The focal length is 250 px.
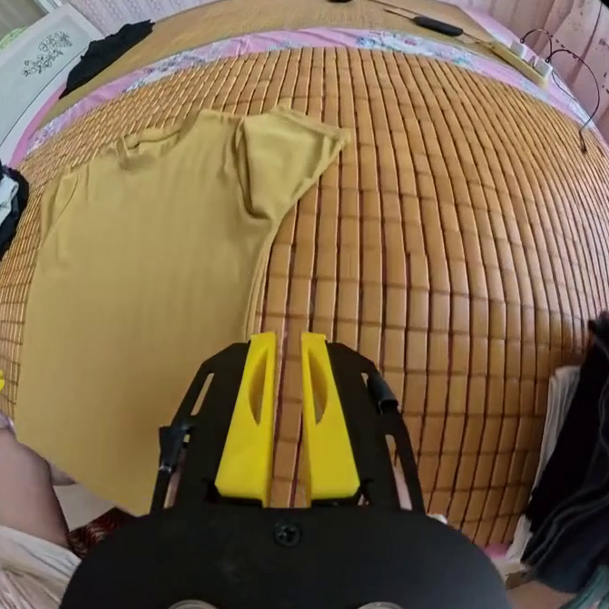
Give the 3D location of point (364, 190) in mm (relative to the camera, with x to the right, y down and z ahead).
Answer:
(67, -127, 266)

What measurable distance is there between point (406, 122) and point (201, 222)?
0.999ft

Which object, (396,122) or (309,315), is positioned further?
(396,122)

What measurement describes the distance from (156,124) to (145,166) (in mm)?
115

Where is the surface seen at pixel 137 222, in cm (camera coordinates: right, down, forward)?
(-22.1, -11.6, 29.0)

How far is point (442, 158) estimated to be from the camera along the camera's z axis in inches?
10.62

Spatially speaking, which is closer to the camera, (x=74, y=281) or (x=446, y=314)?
(x=446, y=314)

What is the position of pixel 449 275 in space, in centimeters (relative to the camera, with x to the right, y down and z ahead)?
(14.3, -3.1, 23.0)

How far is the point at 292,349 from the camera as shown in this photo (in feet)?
0.746

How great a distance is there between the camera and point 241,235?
263 millimetres

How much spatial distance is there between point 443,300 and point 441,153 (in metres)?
0.204

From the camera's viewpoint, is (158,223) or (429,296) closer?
(429,296)

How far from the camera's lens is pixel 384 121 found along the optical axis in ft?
0.958

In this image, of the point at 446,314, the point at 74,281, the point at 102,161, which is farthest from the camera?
the point at 102,161

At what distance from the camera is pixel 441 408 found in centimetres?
20.1

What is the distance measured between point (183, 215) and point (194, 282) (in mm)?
96

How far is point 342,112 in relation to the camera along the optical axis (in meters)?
0.302

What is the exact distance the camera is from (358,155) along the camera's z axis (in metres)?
0.280

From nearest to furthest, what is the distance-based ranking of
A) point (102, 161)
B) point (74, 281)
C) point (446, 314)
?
point (446, 314) < point (74, 281) < point (102, 161)

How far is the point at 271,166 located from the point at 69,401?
0.407 metres

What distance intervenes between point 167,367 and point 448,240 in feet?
1.055

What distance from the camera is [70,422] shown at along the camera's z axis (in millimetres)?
227

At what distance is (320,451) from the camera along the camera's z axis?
63 mm
